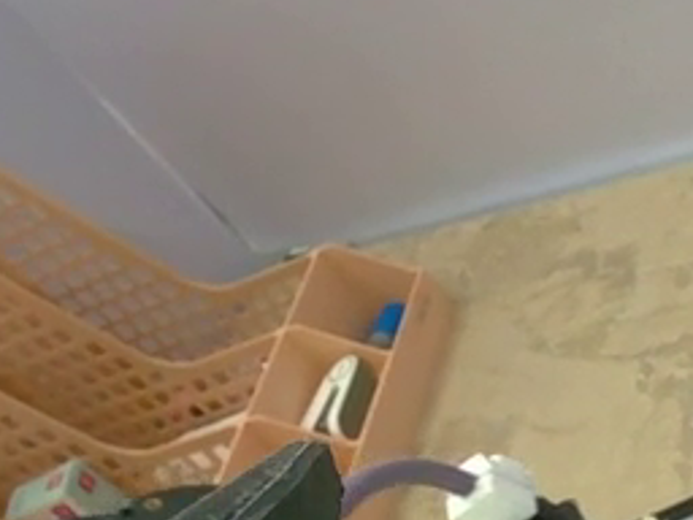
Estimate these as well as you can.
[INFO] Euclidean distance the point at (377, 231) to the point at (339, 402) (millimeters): 294
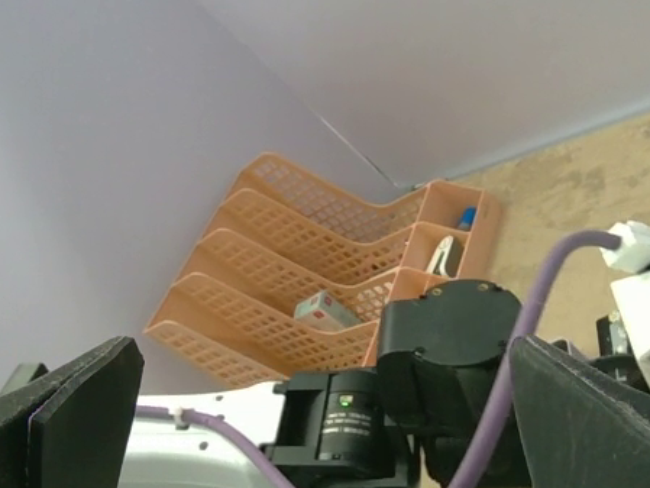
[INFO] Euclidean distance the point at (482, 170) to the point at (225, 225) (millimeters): 418
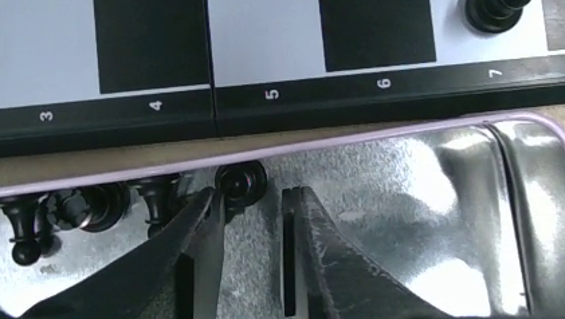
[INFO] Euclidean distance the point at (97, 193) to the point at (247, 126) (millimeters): 46
